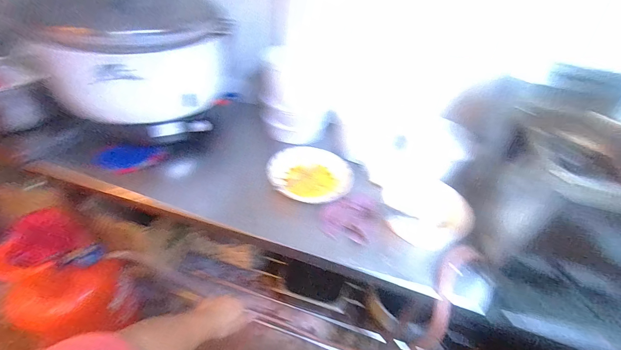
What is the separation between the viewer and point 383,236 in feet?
2.39

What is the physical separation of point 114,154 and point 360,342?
112.3 centimetres

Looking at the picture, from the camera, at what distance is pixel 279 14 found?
0.94m

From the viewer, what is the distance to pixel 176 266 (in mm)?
1165

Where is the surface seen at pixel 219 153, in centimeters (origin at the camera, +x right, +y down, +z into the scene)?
(-34.1, -7.9, 106.6)

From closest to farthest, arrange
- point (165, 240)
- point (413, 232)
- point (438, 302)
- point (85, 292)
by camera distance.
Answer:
point (438, 302), point (413, 232), point (85, 292), point (165, 240)

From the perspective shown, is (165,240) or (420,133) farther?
(165,240)

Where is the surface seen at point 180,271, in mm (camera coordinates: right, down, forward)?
(-534, 398, 1177)

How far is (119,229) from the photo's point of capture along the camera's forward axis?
39.53 inches

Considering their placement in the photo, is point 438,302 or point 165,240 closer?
point 438,302

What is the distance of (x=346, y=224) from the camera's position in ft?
2.46

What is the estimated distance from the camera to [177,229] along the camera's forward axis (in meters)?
1.14

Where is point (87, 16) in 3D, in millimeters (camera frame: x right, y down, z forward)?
(-826, -587, 1061)

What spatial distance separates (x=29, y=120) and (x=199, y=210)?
564 millimetres

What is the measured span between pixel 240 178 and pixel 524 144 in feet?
3.04

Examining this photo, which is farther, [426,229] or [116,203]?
[116,203]

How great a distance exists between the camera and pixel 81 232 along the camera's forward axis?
94.6cm

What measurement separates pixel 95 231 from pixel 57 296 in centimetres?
21.1

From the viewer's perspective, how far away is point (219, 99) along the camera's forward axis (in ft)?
3.12

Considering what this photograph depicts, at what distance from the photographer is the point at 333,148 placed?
964 millimetres

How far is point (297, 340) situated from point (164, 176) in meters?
0.84

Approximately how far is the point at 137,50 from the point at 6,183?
3.407 feet

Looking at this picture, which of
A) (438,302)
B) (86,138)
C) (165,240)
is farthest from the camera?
(165,240)
